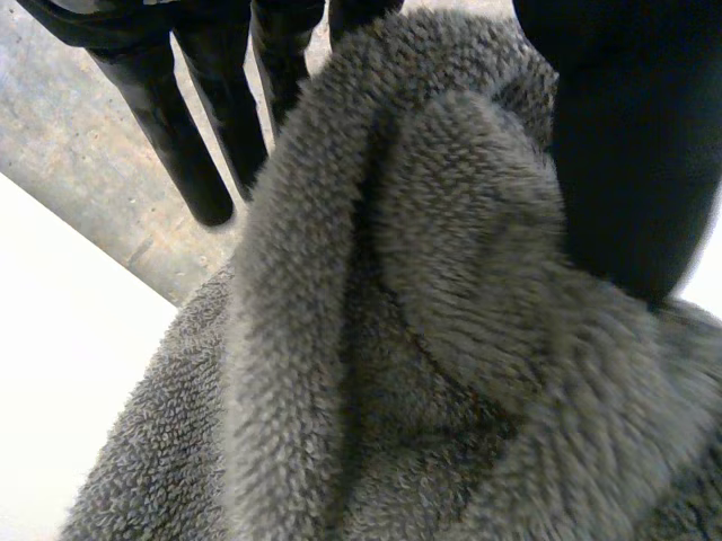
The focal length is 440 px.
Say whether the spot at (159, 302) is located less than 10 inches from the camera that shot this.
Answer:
Nope.
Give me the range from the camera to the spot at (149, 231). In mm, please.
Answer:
Depth: 449 millimetres.
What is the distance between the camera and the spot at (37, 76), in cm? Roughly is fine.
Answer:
The camera is 40 centimetres from the spot at (37, 76).
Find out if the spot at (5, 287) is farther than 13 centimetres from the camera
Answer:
Yep.
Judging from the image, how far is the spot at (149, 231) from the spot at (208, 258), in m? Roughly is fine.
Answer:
0.06 metres or so.
